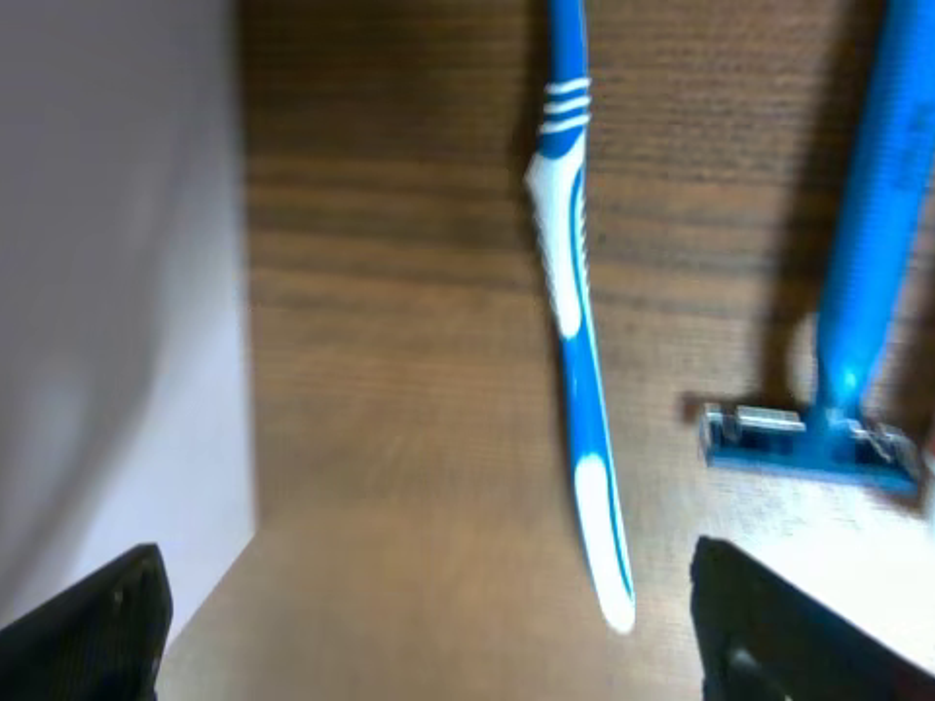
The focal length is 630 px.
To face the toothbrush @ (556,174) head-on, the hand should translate 3.0 centimeters to the right and 4.9 centimeters up.
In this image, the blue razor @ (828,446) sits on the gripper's right.
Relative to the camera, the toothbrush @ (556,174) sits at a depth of 13.4 centimeters.
